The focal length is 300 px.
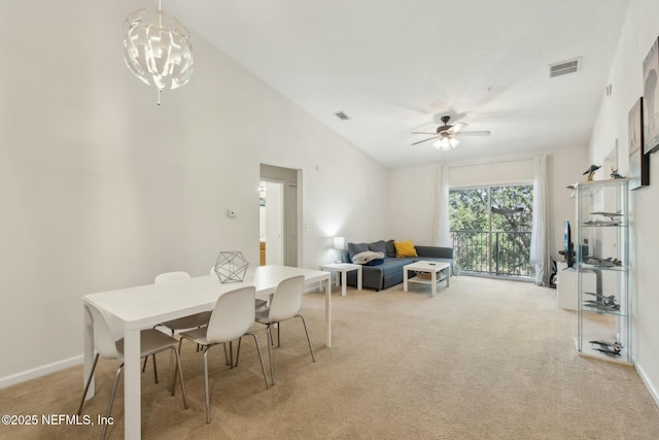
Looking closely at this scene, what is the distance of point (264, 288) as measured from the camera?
7.66 ft

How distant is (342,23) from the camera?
3.10 m

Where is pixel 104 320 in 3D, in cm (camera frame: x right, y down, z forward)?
(-131, 59, 174)

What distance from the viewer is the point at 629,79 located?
8.65ft

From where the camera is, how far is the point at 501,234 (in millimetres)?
6664

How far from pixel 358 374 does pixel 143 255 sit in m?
2.54

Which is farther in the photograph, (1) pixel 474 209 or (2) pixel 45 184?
(1) pixel 474 209

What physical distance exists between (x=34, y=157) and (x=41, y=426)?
2064 mm

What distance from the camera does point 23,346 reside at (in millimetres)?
2504

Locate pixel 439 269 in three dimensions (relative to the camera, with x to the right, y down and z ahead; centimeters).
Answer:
(189, 85, 515)

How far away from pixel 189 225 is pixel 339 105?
2.94 metres

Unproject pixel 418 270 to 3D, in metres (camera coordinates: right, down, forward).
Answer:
(1.56, 0.88, 5.21)

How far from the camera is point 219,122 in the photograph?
3.94 m

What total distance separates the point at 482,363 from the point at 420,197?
533cm

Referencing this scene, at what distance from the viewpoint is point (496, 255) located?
672 centimetres

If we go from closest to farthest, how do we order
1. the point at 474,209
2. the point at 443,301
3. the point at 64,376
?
1. the point at 64,376
2. the point at 443,301
3. the point at 474,209

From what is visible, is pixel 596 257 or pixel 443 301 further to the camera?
pixel 443 301

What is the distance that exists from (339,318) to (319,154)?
310 centimetres

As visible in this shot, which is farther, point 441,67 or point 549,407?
point 441,67

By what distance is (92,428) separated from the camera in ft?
6.11

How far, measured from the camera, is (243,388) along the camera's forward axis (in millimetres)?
2273

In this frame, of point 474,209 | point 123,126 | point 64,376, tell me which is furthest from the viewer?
point 474,209

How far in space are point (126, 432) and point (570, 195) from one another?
705cm
